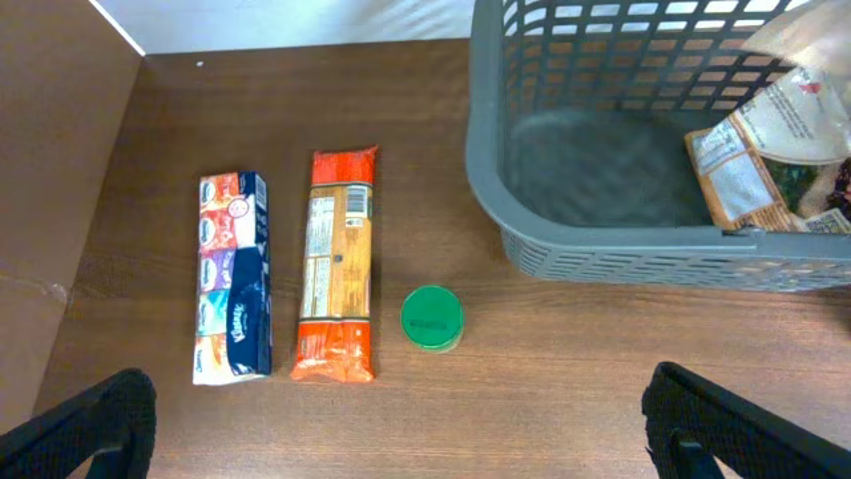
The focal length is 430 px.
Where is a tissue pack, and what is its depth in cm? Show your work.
Location: (233, 278)
Edges: (232, 173), (232, 382)
Apparent size = 382 − 173 = 209 px
True size ≈ 26.3 cm
Depth = focal length × true size / apparent size = 430 × 26.3 / 209 = 54.1 cm
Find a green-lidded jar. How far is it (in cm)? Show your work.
Location: (432, 317)
Edges: (432, 285), (432, 350)
Apparent size = 350 − 285 = 65 px
True size ≈ 6.7 cm
Depth = focal length × true size / apparent size = 430 × 6.7 / 65 = 44.3 cm
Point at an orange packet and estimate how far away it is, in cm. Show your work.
Location: (335, 268)
Edges: (333, 379), (336, 152)
Apparent size = √((336 − 333)² + (379 − 152)²) = 227 px
True size ≈ 29.6 cm
Depth = focal length × true size / apparent size = 430 × 29.6 / 227 = 56.1 cm
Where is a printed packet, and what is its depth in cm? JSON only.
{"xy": [745, 165], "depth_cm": 45.1}
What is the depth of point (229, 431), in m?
0.515
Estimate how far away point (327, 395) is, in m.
0.518
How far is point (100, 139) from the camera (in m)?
0.646
